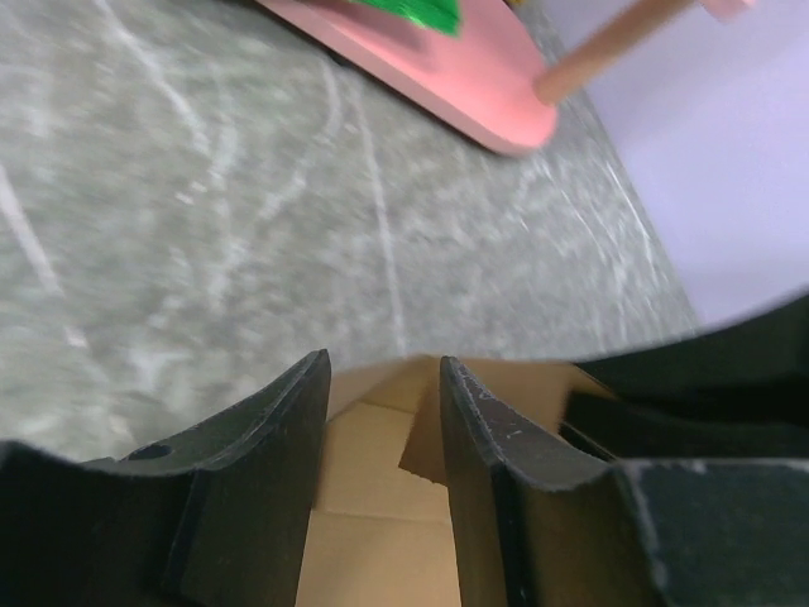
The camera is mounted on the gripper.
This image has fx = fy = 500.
From the end effector fingertips to the cardboard @ (381, 546) it is 0.150 m.
